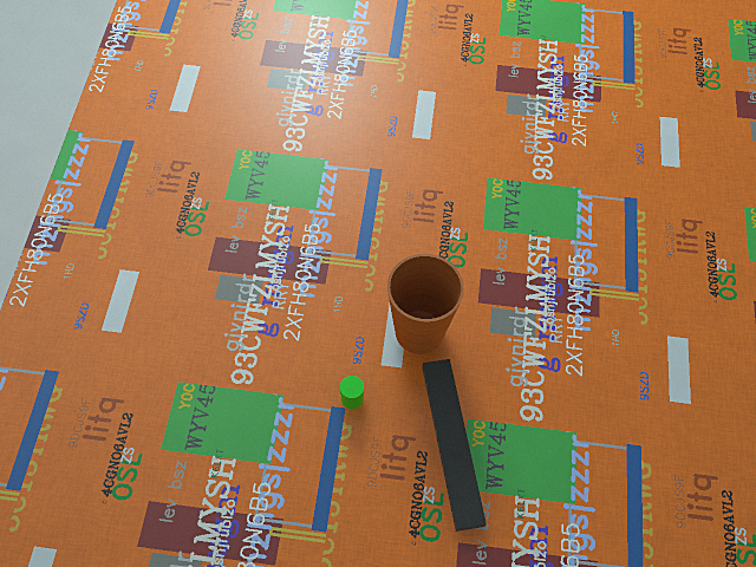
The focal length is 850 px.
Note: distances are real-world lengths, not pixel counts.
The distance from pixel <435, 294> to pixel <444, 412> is 0.13 m.
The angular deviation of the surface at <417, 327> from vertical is 6°.
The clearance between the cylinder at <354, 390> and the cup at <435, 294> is 0.07 m.
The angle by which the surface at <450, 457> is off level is 0°.
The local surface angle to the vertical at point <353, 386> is 90°.
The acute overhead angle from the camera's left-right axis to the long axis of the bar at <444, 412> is 81°.
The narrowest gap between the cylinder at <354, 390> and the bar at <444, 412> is 0.07 m.
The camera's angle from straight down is 28°.
